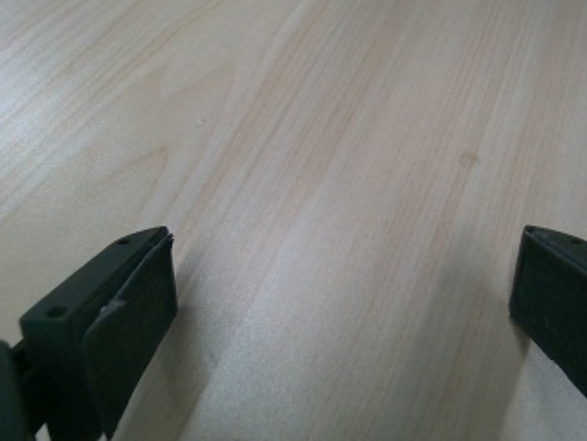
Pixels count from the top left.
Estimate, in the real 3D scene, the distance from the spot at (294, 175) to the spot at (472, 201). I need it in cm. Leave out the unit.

5.3

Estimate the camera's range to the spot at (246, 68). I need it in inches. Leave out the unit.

5.6

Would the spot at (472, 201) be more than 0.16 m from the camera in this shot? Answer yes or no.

no

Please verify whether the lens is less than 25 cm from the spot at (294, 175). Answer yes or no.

yes

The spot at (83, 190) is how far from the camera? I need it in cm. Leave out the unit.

12.0

